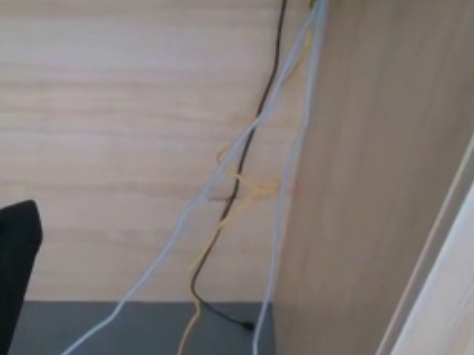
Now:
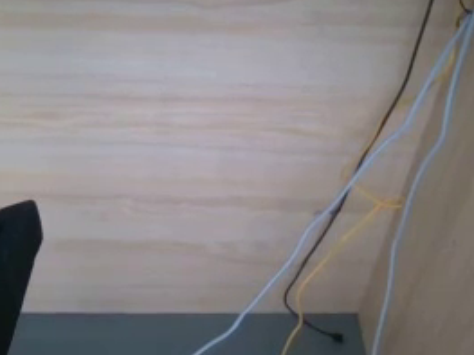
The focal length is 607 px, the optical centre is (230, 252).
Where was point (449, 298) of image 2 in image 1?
[317, 283]
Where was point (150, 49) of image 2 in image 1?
[16, 34]
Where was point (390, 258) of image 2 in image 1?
[288, 246]
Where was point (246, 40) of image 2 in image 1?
[109, 24]
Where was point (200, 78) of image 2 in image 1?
[71, 63]
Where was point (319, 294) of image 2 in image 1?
[230, 283]
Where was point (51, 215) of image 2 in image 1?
out of view
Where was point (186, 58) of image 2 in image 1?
[53, 43]
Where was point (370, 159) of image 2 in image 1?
[256, 145]
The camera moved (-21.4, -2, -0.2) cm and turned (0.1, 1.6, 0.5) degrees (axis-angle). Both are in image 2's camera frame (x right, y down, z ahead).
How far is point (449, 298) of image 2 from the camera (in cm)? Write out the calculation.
Match in image 1: (317, 283)
Lens distortion: small
Corrected for the turn = (317, 283) rotated by (-0.1, -1.6, -0.5) degrees = (300, 283)
Disparity in x = 300 − 449 = -149 px
Pixels from centre = 300 − 230 = 70 px
Depth = (focal length × move right − pixels from centre × move ahead) / disparity = (607 × (-21.4) − 70 × (-0.2)) / (-149) = (-12989.8 − (-14)) / (-149) = -12975.8 / (-149) = 87.1 cm
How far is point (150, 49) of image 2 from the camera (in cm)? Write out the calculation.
Match in image 1: (16, 34)
Lens distortion: small
Corrected for the turn = (16, 34) rotated by (-0.1, -1.6, -0.5) degrees = (-5, 35)
Disparity in x = -5 − 150 = -155 px
Pixels from centre = -5 − 230 = -235 px
Depth = (focal length × move right − pixels from centre × move ahead) / disparity = (607 × (-21.4) − (-235) × (-0.2)) / (-155) = (-12989.8 − 47) / (-155) = -13036.8 / (-155) = 84.1 cm
